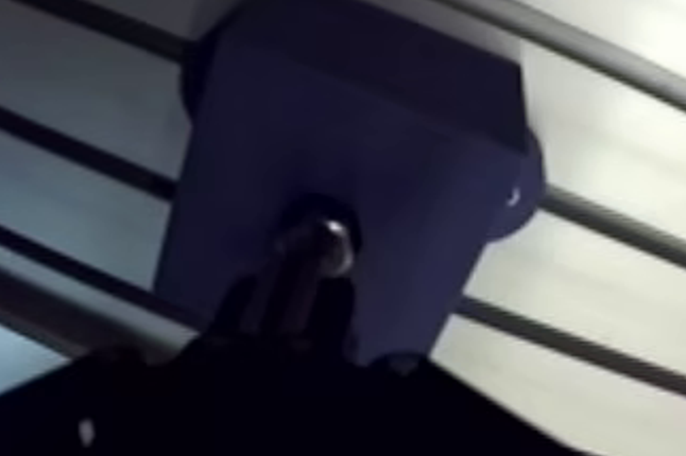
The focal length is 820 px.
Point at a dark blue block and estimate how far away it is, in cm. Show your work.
Location: (359, 111)
Opposite edges: (193, 130), (496, 221)
Span in the image = √((496 - 193)² + (221 - 130)²) = 316 px
Actual span ≈ 7.4 cm
Distance = focal length × actual span / span in the image = 820 × 7.4 / 316 = 19.2 cm
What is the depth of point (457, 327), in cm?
28.9
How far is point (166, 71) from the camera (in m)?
0.250
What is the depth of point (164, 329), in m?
0.300
